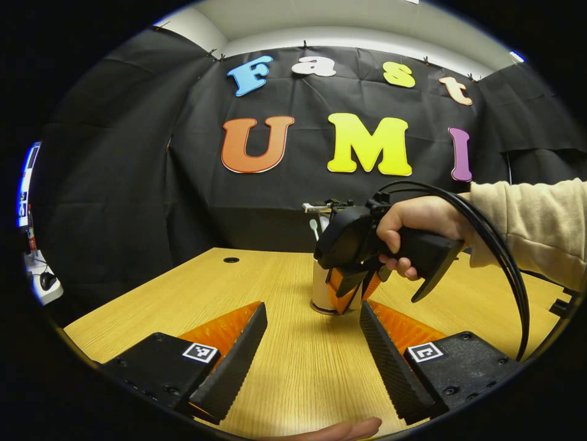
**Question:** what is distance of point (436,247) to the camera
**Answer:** I'd say 5.3 inches.

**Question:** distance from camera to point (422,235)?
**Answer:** The depth is 6.1 inches.

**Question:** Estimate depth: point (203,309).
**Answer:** Point (203,309) sits about 11.2 inches away.

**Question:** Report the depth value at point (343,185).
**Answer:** Looks like 27.6 inches.

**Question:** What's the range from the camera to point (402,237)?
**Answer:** That's 6.9 inches.

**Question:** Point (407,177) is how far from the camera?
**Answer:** Maybe 26.4 inches.

